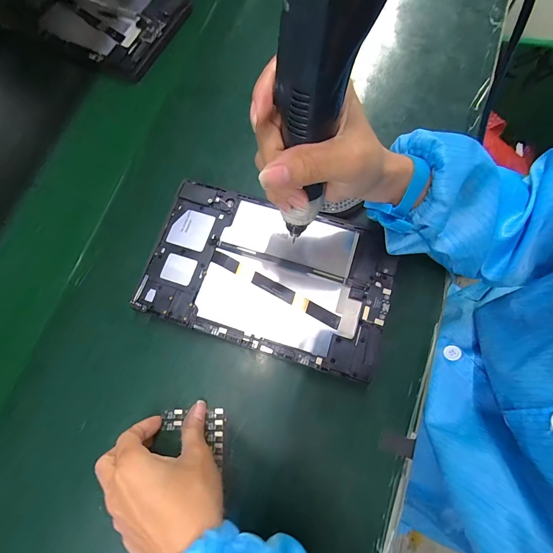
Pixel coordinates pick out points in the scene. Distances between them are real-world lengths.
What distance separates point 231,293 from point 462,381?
28.9cm

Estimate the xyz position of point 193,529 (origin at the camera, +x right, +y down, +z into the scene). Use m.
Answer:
(-0.054, 0.164, 0.202)

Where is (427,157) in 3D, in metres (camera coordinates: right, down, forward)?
(0.122, -0.096, 0.250)

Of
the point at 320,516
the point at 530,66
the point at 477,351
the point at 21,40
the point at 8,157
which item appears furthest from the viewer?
the point at 8,157

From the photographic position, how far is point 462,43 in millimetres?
404

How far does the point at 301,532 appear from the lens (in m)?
0.274

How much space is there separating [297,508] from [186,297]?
220 millimetres

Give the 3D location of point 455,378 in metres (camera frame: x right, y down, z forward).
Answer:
(0.213, 0.121, 0.370)

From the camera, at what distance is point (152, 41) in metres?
0.416

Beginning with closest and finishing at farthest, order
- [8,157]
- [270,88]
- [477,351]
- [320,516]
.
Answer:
[270,88] → [320,516] → [477,351] → [8,157]

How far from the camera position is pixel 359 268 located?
31.3 centimetres

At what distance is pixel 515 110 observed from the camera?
2.160ft

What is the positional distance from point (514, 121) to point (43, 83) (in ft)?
3.464

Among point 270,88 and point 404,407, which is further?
point 404,407

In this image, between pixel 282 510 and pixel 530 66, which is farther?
pixel 530 66

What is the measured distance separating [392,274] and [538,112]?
655 mm

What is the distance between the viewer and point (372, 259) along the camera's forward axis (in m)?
0.317

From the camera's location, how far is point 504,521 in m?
0.224

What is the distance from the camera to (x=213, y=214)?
0.334 metres

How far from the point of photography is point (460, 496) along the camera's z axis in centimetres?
25.6

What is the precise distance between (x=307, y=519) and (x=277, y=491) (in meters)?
0.035

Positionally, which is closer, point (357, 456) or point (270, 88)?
point (270, 88)

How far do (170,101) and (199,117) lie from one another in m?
0.053
